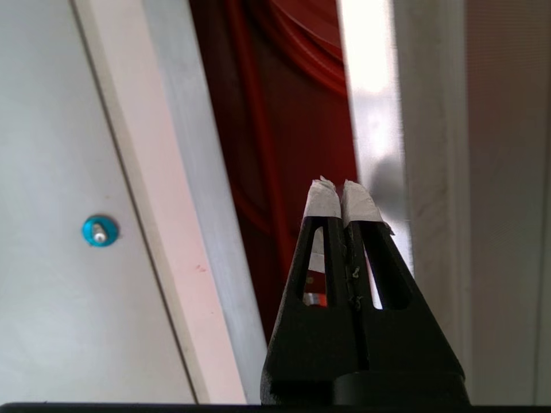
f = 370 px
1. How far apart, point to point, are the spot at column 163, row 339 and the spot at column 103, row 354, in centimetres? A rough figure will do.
9
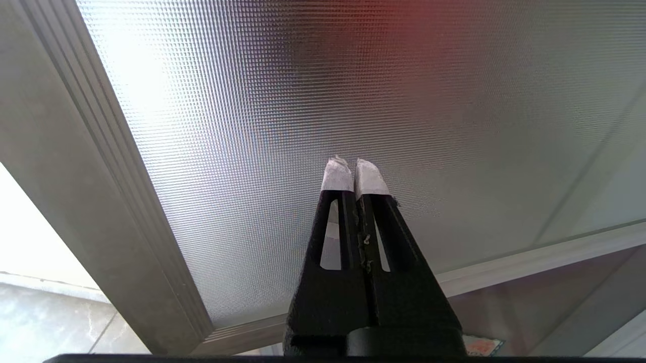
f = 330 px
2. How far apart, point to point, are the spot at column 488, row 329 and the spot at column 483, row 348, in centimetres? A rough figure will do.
6
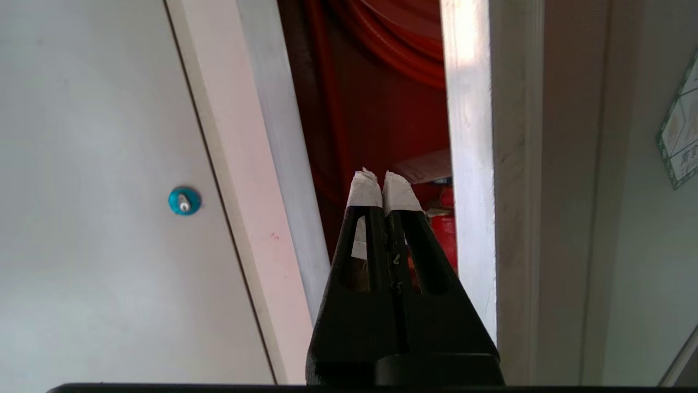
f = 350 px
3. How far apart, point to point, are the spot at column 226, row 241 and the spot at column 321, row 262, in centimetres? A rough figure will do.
27
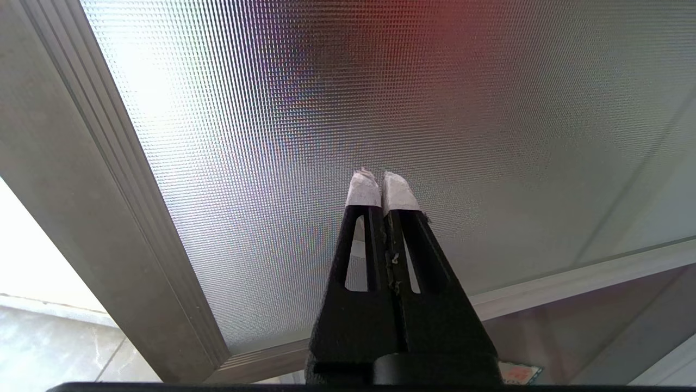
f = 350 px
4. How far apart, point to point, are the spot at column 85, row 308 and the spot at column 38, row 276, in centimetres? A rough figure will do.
17
